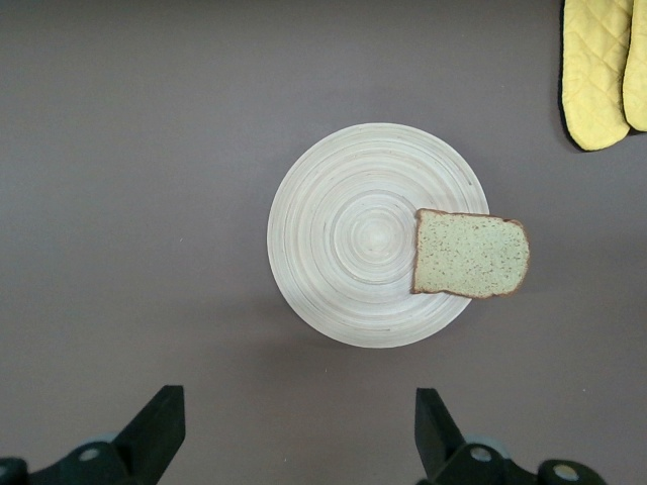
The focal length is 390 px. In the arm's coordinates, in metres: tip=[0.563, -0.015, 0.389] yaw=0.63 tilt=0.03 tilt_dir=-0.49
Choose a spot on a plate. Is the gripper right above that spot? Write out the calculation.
Plate: at (349, 263)
Where the gripper would land: (316, 261)
Offset right in the image: about 0.046 m
Offset up in the image: about -0.005 m
Image right, in the arm's axes = (cos(yaw), sin(yaw)) = (cos(0.63), sin(0.63)) = (0.808, 0.589)
Image up, in the arm's axes = (-sin(yaw), cos(yaw)) = (-0.589, 0.808)
Move = offset right * image right + offset up * image up = 0.046 * (0.808, 0.589) + (-0.005) * (-0.589, 0.808) = (0.040, 0.023) m
Goal = tip + move = (0.563, -0.015) + (0.040, 0.023) = (0.603, 0.008) m
Length of the move = sqrt(0.040^2 + 0.023^2) = 0.046 m
Lined up (within 0.02 m)? 0.046 >= 0.02, so no
